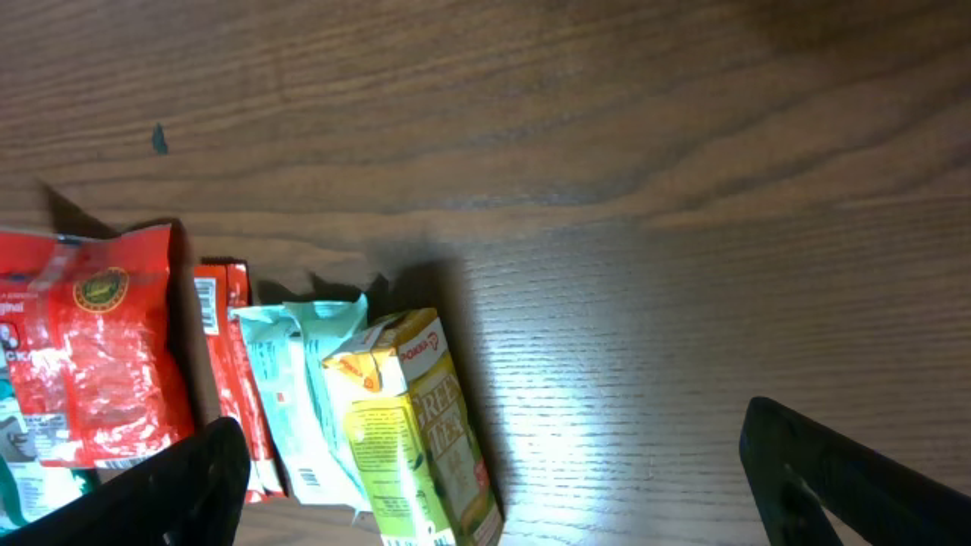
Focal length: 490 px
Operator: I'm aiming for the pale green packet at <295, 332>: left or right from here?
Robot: left
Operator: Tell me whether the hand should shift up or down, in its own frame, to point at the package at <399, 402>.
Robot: down
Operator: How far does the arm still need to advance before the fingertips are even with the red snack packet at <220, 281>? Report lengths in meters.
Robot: 0.180 m
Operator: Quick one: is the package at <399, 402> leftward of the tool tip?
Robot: yes
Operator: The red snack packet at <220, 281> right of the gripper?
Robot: no
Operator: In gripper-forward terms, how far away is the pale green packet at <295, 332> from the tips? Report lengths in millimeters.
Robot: 144 mm
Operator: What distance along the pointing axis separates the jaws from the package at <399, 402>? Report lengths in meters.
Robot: 0.096 m
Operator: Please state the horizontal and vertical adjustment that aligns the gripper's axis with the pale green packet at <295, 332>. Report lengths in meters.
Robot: left 0.096 m and down 0.063 m
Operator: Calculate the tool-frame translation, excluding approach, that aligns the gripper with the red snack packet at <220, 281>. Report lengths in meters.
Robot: left 0.150 m and down 0.051 m
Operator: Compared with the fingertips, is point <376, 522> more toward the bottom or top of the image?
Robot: bottom
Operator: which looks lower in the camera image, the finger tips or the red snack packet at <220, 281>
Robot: the finger tips
